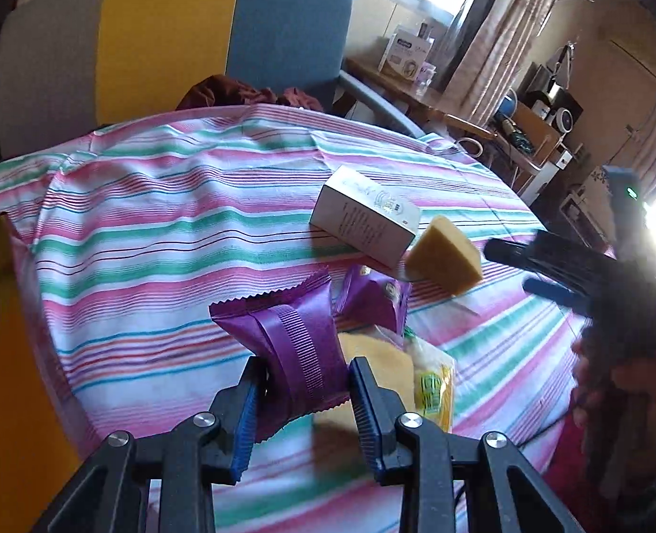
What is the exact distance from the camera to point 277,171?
32.7cm

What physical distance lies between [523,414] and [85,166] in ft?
1.79

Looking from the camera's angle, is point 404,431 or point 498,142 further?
point 498,142

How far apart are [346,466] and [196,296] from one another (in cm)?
15.7

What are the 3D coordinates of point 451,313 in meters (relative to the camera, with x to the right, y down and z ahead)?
(0.128, 0.046, 0.279)

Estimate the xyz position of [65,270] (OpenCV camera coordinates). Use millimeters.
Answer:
(-216, -1, 169)

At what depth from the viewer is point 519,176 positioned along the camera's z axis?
171.4 cm

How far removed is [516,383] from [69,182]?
0.53m

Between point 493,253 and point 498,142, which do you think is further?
point 498,142

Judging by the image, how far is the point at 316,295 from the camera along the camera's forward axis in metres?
0.11

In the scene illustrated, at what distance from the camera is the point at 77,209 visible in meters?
0.21

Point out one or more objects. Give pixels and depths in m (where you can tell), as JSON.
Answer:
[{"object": "chair", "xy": [170, 35]}, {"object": "yellow sponge", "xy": [446, 257], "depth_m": 0.275}, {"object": "purple snack packet", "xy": [293, 340], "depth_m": 0.097}, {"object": "cluttered wooden desk", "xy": [433, 98]}, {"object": "cracker packet", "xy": [432, 382], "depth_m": 0.185}, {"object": "white box", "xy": [365, 214], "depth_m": 0.262}]

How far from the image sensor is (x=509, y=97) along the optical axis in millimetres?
1463

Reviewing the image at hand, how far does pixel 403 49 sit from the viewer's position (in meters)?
0.89

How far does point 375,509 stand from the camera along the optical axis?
139mm

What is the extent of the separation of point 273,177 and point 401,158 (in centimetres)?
25.8

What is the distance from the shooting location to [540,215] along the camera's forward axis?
2053 millimetres

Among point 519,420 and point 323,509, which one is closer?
point 323,509
